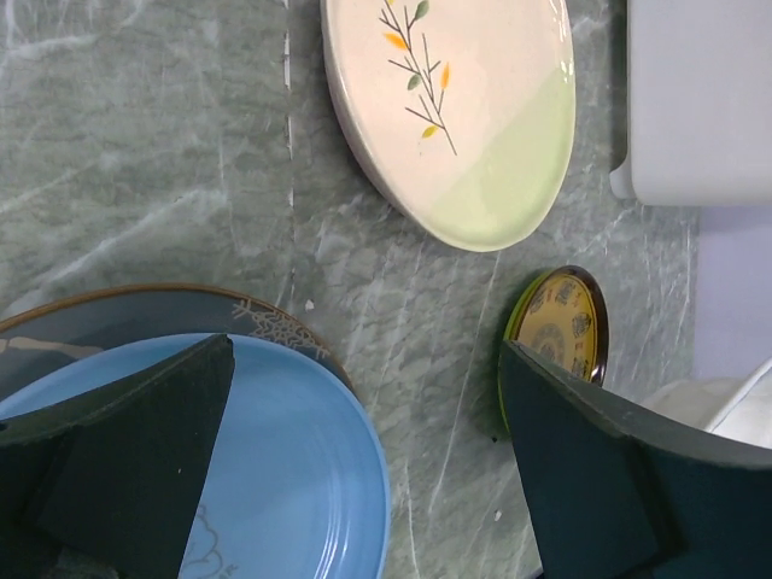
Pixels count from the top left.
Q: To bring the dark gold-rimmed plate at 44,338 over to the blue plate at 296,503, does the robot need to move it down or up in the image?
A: Down.
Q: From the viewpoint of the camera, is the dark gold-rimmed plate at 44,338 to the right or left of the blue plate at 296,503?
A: Left.
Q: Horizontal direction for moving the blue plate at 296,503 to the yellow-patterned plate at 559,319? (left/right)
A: Right.
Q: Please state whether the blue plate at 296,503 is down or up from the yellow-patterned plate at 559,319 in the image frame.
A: Down.
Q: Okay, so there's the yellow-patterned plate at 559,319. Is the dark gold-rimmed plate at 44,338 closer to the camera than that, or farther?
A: Closer.
